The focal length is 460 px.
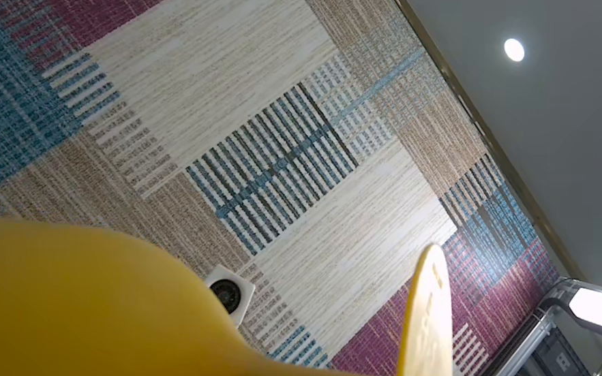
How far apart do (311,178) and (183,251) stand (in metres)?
0.211

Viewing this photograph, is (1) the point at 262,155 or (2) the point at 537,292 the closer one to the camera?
(1) the point at 262,155

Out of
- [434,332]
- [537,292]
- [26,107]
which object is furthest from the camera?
[537,292]

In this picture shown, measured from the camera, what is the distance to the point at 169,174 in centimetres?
71.5

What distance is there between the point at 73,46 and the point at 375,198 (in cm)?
48.0

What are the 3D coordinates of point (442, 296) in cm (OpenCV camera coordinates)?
(4.5, 3.2, 14.0)

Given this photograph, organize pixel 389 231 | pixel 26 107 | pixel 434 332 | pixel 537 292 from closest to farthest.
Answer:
pixel 434 332
pixel 26 107
pixel 389 231
pixel 537 292

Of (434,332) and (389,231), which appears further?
(389,231)

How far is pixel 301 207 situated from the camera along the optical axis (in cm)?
74.7

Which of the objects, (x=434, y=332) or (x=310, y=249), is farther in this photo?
(x=310, y=249)

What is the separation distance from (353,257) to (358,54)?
319 mm

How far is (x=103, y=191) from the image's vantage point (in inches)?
27.68

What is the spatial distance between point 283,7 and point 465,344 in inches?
24.98

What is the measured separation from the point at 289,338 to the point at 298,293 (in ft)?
0.214

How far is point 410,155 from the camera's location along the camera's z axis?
2.546 feet

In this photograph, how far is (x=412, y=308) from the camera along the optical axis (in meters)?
0.107

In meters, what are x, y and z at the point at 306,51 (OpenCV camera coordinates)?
(0.013, -0.208, 0.743)

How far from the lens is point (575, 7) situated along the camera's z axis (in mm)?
1689

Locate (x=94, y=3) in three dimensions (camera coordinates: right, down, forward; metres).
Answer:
(-0.279, -0.245, 0.699)

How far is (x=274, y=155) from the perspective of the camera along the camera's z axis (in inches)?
29.07

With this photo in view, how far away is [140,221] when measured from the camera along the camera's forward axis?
27.99 inches

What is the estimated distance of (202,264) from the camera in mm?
724

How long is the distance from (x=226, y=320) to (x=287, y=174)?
1.953 ft
